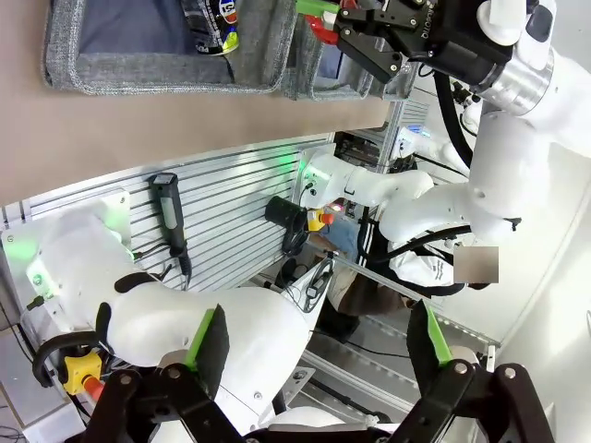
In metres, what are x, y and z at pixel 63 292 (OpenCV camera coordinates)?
(-0.318, 0.089, 0.367)

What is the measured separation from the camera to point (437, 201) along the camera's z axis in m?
0.813

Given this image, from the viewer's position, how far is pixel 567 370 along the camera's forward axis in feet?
5.625

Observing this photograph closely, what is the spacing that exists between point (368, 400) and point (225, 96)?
3.020m

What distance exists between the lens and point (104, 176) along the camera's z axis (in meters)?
0.469

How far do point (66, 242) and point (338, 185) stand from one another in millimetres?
797

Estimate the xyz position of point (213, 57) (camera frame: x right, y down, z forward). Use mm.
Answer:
(-110, -218, 384)

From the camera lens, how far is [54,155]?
0.871 feet

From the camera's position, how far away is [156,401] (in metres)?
0.086

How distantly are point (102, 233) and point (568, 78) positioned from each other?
2.031 feet

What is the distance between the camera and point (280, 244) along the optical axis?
117.3cm

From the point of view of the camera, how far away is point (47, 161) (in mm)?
260

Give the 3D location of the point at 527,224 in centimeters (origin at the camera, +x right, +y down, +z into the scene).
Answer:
(248.3, -1.8, 303.7)

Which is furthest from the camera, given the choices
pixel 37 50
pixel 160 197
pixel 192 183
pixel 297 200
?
pixel 297 200

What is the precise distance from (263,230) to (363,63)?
0.805 m

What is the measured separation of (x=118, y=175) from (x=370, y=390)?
74.4 centimetres

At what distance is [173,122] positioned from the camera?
1.273 feet

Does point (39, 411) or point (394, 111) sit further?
point (394, 111)

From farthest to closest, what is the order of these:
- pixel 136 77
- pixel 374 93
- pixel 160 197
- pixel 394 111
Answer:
pixel 394 111 → pixel 374 93 → pixel 160 197 → pixel 136 77

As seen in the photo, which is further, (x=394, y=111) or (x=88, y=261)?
(x=394, y=111)

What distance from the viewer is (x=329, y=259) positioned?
4.426ft

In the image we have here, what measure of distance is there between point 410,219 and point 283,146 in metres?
0.408

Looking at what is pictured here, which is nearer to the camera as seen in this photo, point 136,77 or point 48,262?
point 136,77
